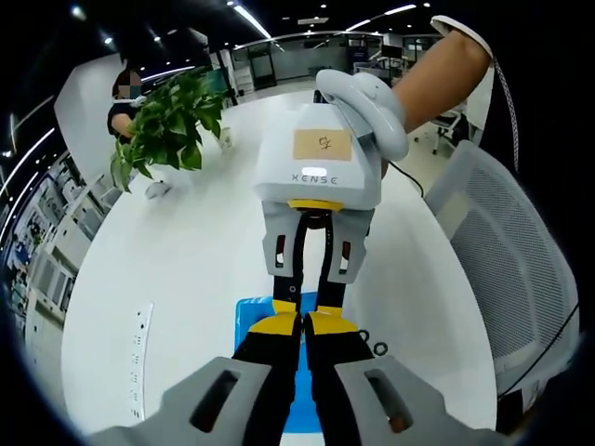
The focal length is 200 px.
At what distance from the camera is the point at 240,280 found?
30.0cm

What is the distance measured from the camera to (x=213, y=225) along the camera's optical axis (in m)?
0.40

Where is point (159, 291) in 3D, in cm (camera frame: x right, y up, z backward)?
(-28.2, -13.5, -29.8)

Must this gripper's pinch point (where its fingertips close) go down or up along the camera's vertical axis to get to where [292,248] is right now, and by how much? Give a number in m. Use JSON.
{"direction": "up", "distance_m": 0.039}

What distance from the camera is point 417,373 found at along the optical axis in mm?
160

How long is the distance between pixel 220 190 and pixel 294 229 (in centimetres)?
40.4

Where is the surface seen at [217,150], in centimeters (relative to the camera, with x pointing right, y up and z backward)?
(-33.9, 29.6, -70.1)

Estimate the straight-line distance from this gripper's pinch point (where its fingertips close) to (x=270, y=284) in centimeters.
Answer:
18.4

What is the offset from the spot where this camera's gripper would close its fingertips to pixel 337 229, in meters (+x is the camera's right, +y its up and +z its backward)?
(0.024, 0.054, -0.028)

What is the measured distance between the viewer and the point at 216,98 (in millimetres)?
434

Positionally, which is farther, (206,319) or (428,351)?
(206,319)

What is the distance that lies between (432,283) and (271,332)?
26.9cm

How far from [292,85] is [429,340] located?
248.57 inches

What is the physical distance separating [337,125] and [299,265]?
112 mm

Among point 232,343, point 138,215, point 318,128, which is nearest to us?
point 318,128

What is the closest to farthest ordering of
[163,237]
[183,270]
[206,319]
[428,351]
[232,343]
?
[428,351] < [232,343] < [206,319] < [183,270] < [163,237]

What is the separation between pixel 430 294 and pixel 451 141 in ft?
8.15

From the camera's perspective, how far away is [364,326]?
223 mm

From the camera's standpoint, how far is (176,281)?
31.1cm

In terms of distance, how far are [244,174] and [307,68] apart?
600.0 cm

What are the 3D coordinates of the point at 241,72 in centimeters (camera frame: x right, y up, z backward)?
(-181.4, 459.0, -442.8)

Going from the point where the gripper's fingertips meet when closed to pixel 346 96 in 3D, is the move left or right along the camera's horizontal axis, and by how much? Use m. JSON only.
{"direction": "right", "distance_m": 0.018}

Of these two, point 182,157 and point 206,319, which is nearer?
point 206,319

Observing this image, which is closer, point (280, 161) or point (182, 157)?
point (280, 161)

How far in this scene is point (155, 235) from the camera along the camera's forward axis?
0.41 meters

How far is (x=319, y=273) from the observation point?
290 millimetres

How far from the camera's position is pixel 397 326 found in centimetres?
21.3
